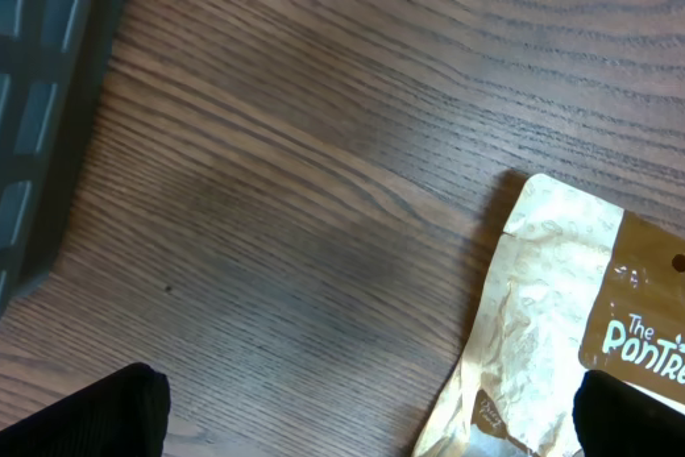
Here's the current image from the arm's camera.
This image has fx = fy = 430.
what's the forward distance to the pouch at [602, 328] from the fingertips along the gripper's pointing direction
about 0.068 m

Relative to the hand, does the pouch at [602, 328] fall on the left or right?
right

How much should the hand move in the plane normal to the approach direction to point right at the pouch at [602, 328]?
0.096 m to the right / 0.036 m down

